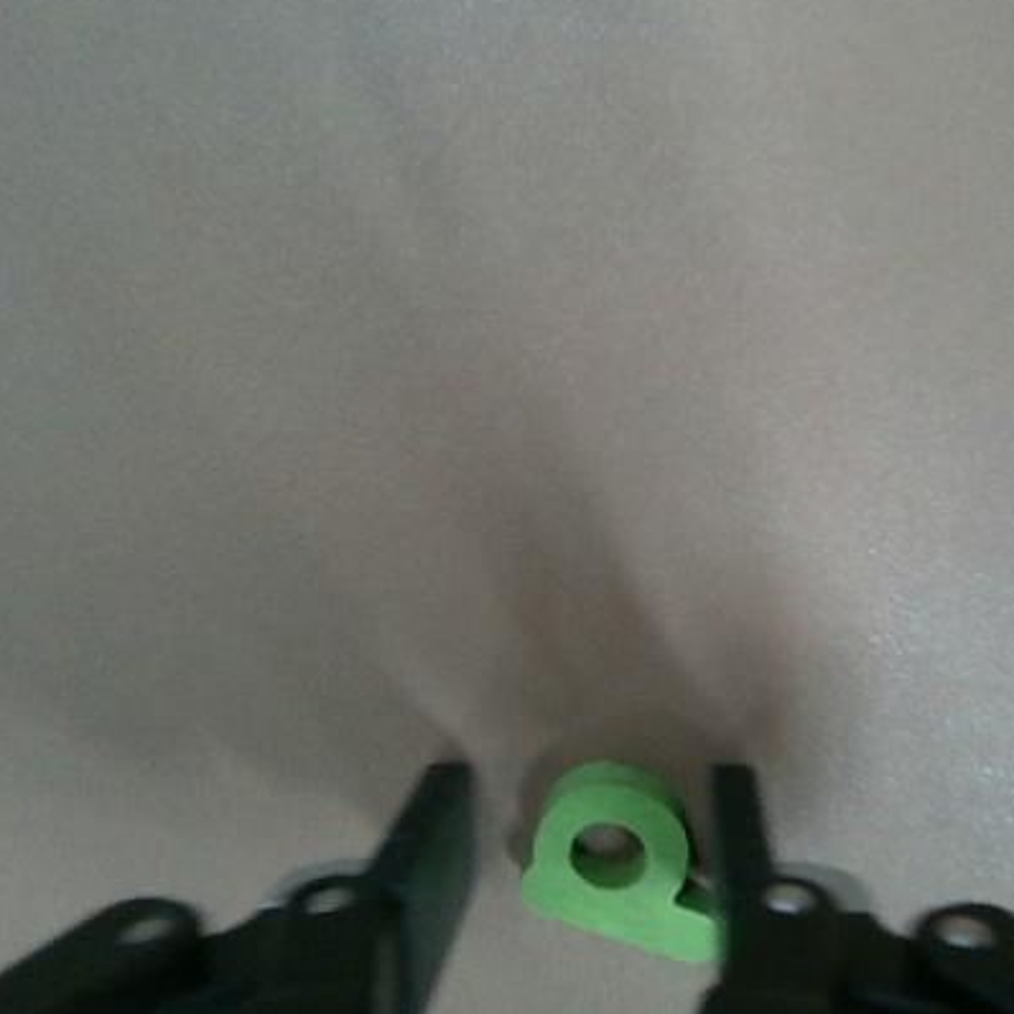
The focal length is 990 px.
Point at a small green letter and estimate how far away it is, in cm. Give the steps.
Position in the image: (610, 898)
Opposite edges: (611, 939), (664, 782)
Size in the image = √((664 - 611)² + (939 - 782)²) = 166 px
Real size ≈ 2.5 cm
Distance from the camera = focal length × real size / size in the image = 990 × 2.5 / 166 = 14.9 cm
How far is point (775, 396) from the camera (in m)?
0.15
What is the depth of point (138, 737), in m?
0.15
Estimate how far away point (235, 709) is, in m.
0.15
